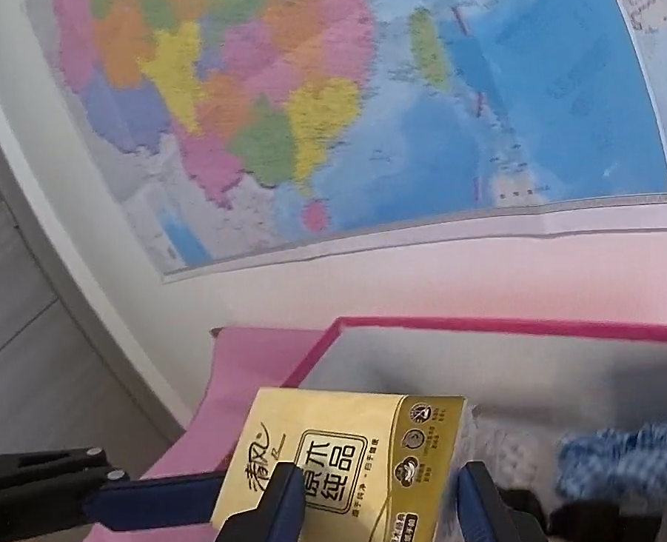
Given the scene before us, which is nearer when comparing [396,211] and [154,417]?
[396,211]

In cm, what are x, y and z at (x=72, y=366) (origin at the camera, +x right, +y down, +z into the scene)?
(-84.6, 26.6, 127.3)

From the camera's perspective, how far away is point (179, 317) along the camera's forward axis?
33.94 inches

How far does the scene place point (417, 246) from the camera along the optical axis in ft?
1.06

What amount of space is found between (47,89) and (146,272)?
440 mm

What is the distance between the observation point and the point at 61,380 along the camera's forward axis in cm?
124.2

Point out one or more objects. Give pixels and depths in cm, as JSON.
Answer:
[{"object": "yellow tissue pack", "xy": [354, 485], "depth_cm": 10.7}]

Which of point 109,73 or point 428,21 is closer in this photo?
point 428,21

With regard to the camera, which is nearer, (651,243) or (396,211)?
(651,243)

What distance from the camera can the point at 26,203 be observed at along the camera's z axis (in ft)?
4.05

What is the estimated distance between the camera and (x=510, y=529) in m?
0.07

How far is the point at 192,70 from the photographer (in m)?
0.38

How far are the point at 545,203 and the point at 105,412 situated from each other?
1.47 meters

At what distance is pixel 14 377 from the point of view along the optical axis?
114.7 cm

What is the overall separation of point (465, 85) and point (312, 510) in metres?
0.22

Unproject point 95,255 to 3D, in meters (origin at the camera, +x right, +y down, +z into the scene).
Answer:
(-0.650, -0.067, 1.135)

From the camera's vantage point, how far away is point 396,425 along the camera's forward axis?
11.2cm

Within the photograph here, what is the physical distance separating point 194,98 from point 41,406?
4.089 feet
